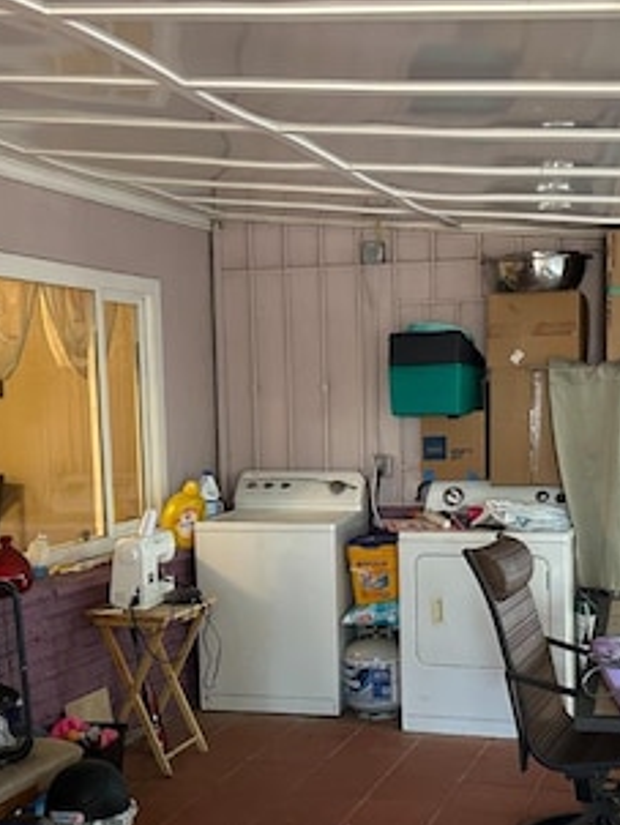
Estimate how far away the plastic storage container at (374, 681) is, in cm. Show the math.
Opposite edges: (373, 634), (373, 718)
True span ≈ 39.3 cm
Span in pixels = 718 − 634 = 84 px
Focal length ≈ 1170 px
Distance = focal length × true span / span in pixels = 1170 × 39.3 / 84 = 547.4 cm
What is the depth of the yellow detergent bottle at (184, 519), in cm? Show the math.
Opposite edges: (199, 481), (175, 546)
True span ≈ 33.4 cm
Span in pixels = √((199 − 175)² + (546 − 481)²) = 69 px
Distance = focal length × true span / span in pixels = 1170 × 33.4 / 69 = 566.3 cm
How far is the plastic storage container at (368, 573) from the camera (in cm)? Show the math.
Opposite edges: (374, 530), (373, 606)
True span ≈ 35.6 cm
Span in pixels = √((374 − 373)² + (606 − 530)²) = 76 px
Distance = focal length × true span / span in pixels = 1170 × 35.6 / 76 = 548.1 cm
